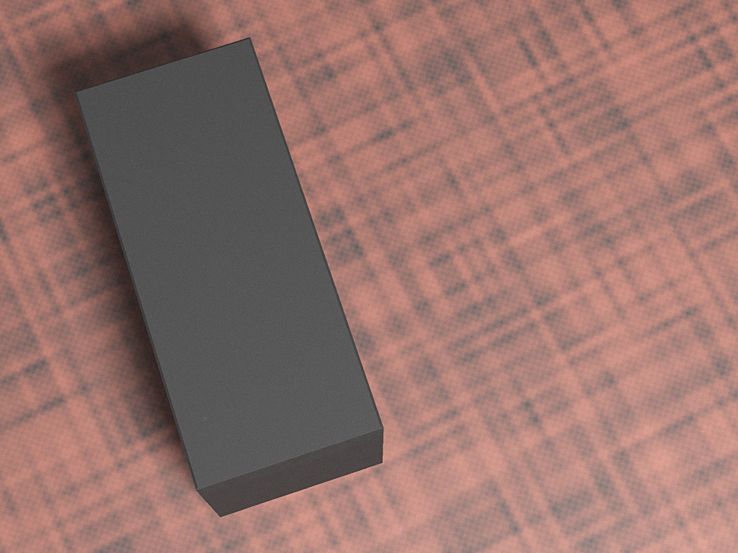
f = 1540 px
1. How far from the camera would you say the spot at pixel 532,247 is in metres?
In this image, the depth of the spot at pixel 532,247 is roughly 0.391 m.
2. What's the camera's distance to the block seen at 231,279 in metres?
The depth of the block seen at 231,279 is 0.334 m.
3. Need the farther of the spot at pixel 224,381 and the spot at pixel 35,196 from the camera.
Seen from the camera, of the spot at pixel 224,381 and the spot at pixel 35,196 the further one is the spot at pixel 35,196.
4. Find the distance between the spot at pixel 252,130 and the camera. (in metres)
The spot at pixel 252,130 lies at roughly 0.343 m from the camera.
